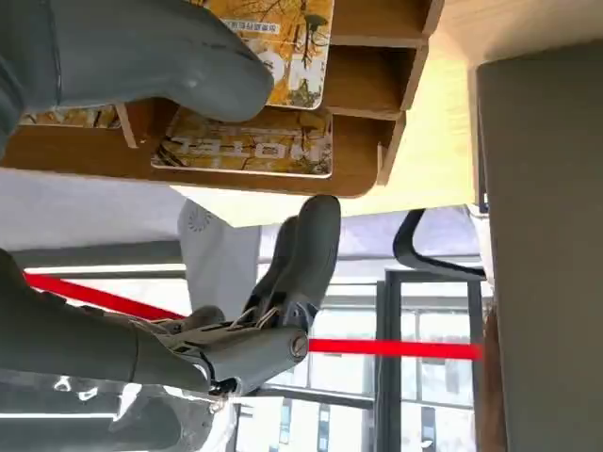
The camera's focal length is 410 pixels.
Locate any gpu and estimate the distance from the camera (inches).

not in view

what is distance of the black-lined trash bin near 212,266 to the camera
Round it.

no black-lined trash bin in this image

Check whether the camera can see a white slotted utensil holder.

no

Locate any holder with one point.

359,165

Give me the range from the camera to pixel 372,260. Round it.

144 inches

